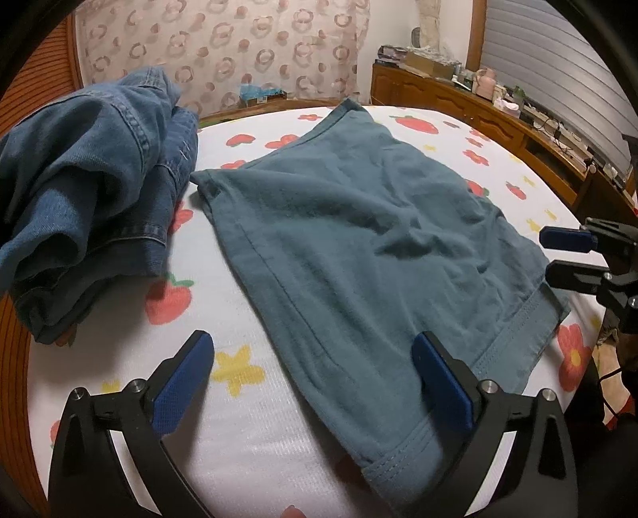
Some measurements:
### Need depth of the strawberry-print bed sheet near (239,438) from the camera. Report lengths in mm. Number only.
82

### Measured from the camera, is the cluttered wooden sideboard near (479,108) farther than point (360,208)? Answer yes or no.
Yes

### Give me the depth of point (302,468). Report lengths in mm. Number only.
76

